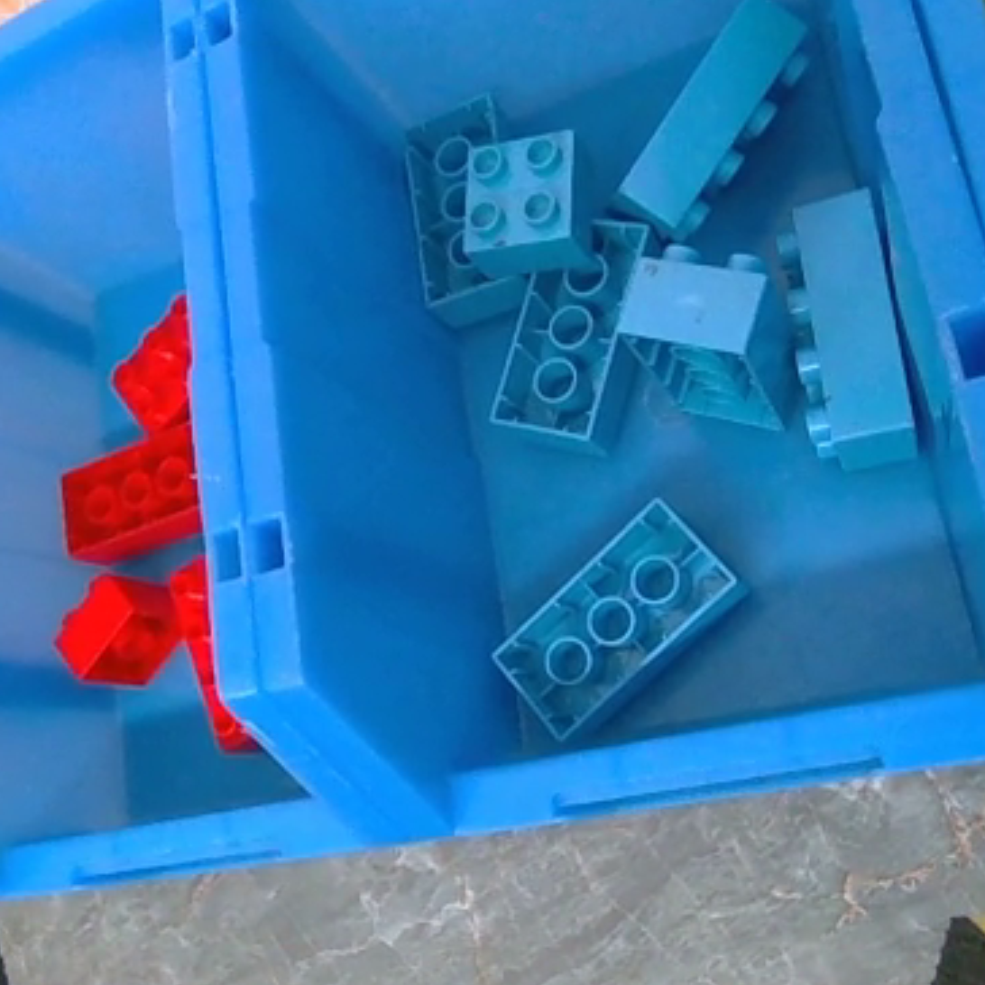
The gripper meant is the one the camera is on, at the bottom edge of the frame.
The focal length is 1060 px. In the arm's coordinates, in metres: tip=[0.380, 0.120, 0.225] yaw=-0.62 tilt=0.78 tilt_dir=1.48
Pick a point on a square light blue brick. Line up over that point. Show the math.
Square light blue brick: pixel (707, 326)
Going straight down, the gripper lands at: (825, 839)
Offset right in the image ≈ -0.008 m
Offset up in the image ≈ 0.117 m
Image right, in the arm's axes = (cos(yaw), sin(yaw)) = (cos(-0.62), sin(-0.62)) = (0.814, -0.581)
Image up, in the arm's axes = (-sin(yaw), cos(yaw)) = (0.581, 0.814)
Move = offset right * image right + offset up * image up = -0.008 * (0.814, -0.581) + 0.117 * (0.581, 0.814) = (0.061, 0.100) m
New position = tip + move = (0.380, 0.120) + (0.061, 0.100) = (0.441, 0.220) m
Length of the move = sqrt(0.061^2 + 0.100^2) = 0.117 m
Already lined up (within 0.02 m)? 0.117 >= 0.02, so no
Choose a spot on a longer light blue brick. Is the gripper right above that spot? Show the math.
Longer light blue brick: pixel (696, 155)
Going straight down, the gripper lands at: (825, 839)
Offset right in the image ≈ -0.016 m
Offset up in the image ≈ 0.181 m
Image right, in the arm's axes = (cos(yaw), sin(yaw)) = (cos(-0.62), sin(-0.62)) = (0.814, -0.581)
Image up, in the arm's axes = (-sin(yaw), cos(yaw)) = (0.581, 0.814)
Move = offset right * image right + offset up * image up = -0.016 * (0.814, -0.581) + 0.181 * (0.581, 0.814) = (0.092, 0.157) m
New position = tip + move = (0.380, 0.120) + (0.092, 0.157) = (0.472, 0.277) m
Length of the move = sqrt(0.092^2 + 0.157^2) = 0.182 m
Lined up (within 0.02 m)? 0.182 >= 0.02, so no
